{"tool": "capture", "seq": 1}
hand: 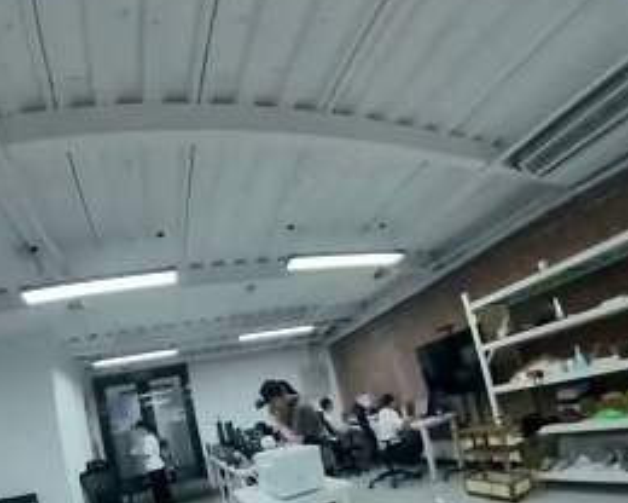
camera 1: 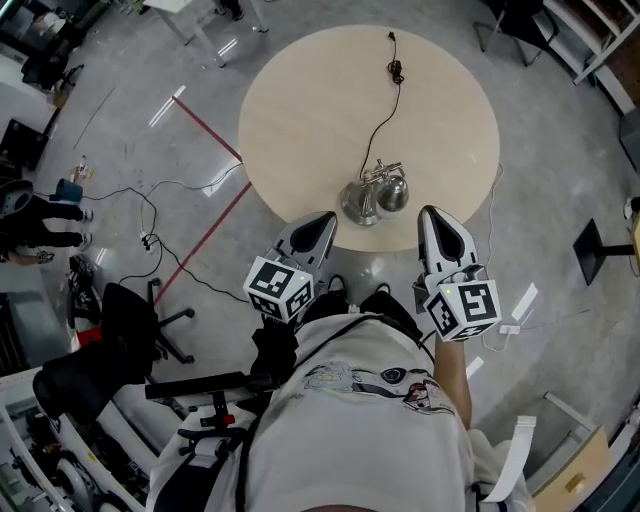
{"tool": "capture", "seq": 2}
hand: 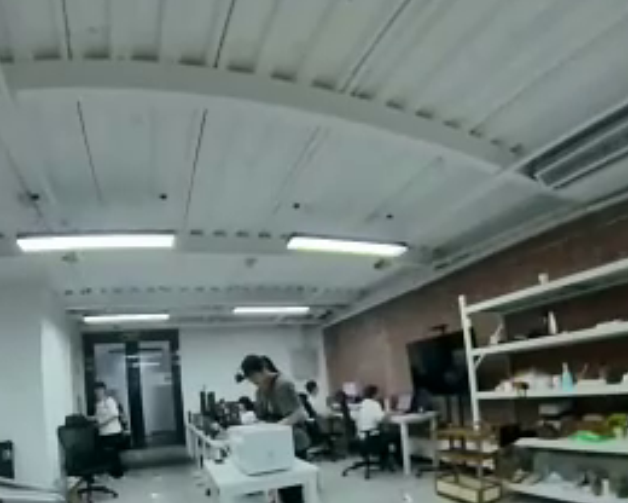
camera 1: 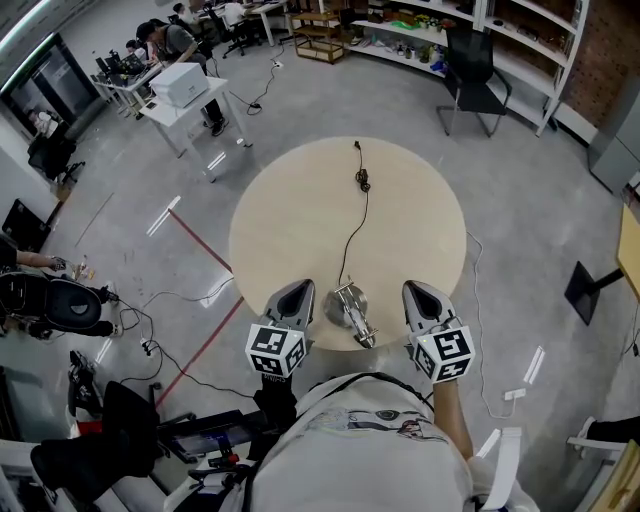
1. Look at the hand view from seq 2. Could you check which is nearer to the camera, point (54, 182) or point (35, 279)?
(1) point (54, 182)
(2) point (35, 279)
(1)
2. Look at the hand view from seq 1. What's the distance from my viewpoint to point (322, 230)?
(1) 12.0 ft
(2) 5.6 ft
(1)
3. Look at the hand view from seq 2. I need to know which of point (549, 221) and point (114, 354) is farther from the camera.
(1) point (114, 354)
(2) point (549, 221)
(1)
